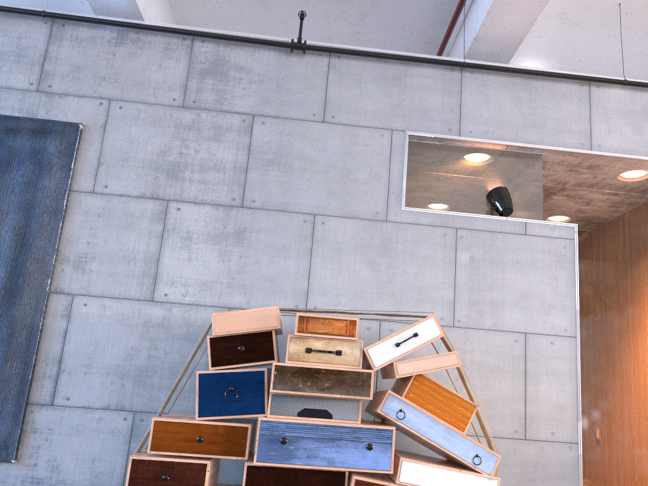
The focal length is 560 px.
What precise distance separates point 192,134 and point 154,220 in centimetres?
67

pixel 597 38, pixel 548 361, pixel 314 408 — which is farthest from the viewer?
pixel 597 38

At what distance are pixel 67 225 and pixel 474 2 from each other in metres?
3.33

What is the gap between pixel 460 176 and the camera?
4154 mm

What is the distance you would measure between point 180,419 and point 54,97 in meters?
2.51

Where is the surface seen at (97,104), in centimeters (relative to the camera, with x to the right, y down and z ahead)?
(-175, -106, 393)

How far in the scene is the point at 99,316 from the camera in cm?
361

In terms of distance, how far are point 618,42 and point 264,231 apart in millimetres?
3531

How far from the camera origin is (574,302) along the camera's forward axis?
3.90m

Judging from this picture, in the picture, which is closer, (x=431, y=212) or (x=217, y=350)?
(x=217, y=350)

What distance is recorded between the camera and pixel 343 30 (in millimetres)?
5000

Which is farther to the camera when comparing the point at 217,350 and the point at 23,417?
the point at 23,417

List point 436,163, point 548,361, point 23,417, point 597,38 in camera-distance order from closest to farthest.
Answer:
point 23,417, point 548,361, point 436,163, point 597,38

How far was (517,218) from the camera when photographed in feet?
13.5

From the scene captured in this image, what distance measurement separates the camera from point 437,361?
9.66 feet

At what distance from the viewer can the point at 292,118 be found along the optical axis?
4.03 meters

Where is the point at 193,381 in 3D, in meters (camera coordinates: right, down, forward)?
(-0.98, 0.81, 3.57)

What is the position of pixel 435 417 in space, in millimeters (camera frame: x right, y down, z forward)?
(457, 851, 2931)

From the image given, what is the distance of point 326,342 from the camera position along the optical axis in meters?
2.94

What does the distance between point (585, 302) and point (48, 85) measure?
17.6ft

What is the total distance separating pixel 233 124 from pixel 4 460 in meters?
2.56

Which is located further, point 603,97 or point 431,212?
point 603,97

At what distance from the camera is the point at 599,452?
547 centimetres
